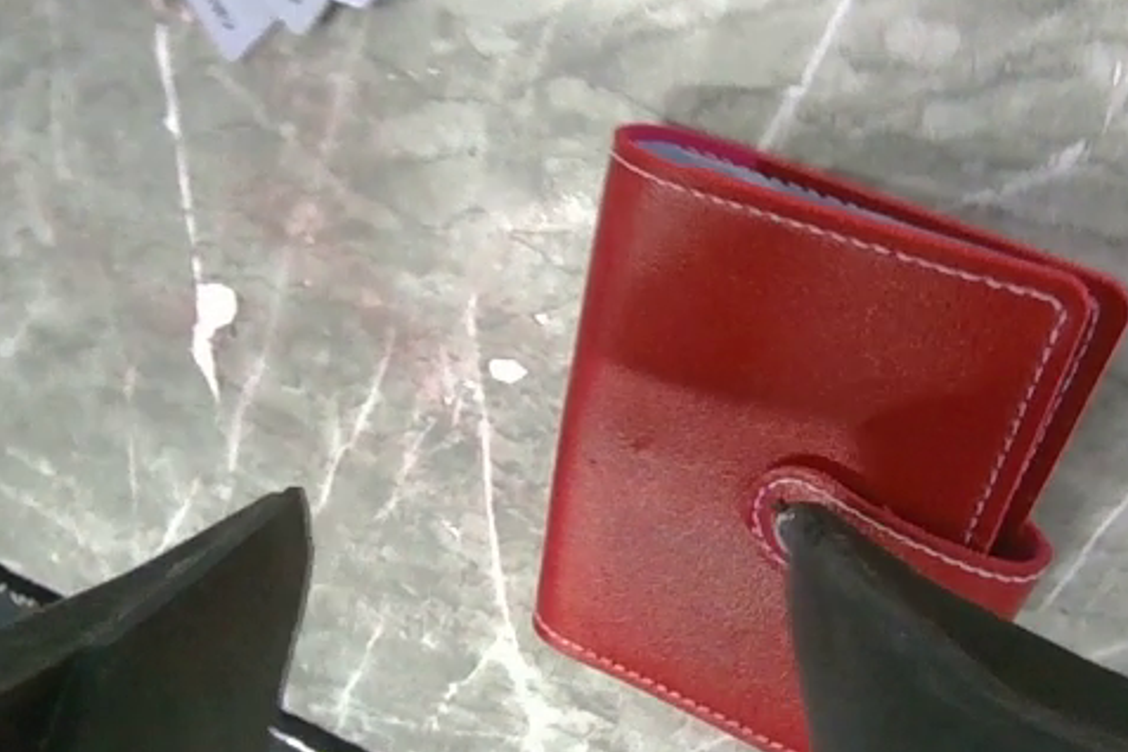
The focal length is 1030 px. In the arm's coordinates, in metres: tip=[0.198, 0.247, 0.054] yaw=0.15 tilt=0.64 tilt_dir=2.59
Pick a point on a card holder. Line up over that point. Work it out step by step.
Card holder: pixel (845, 353)
Going straight down, the gripper lands at: (636, 430)
Error right in the picture ≈ 0.034 m
Error up in the picture ≈ 0.022 m
Picture right, in the arm's axes = (cos(yaw), sin(yaw)) = (cos(0.15), sin(0.15)) = (0.989, 0.149)
Picture up, in the arm's axes = (-sin(yaw), cos(yaw)) = (-0.149, 0.989)
Move = error right × picture right + error up × picture up = 0.034 × (0.989, 0.149) + 0.022 × (-0.149, 0.989) = (0.030, 0.027) m
New position = tip + move = (0.198, 0.247) + (0.030, 0.027) = (0.228, 0.274) m
Length of the move = √(0.030² + 0.027²) = 0.040 m
Lined up before moving (within 0.02 m)? 0.040 ≥ 0.02, so no
